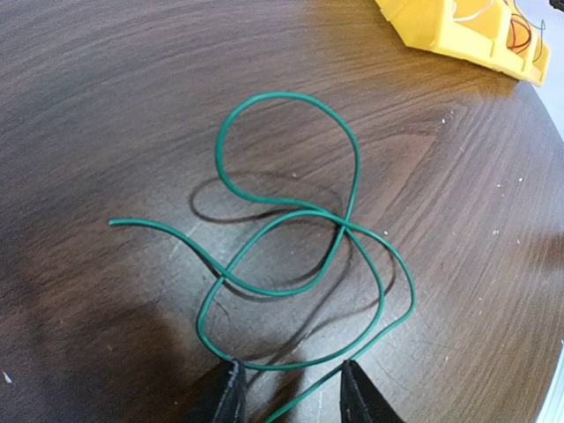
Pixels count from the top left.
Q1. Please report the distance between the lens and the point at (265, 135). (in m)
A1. 0.128 m

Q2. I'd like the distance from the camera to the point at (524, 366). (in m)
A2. 0.165 m

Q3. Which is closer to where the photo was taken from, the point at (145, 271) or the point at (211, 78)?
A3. the point at (145, 271)

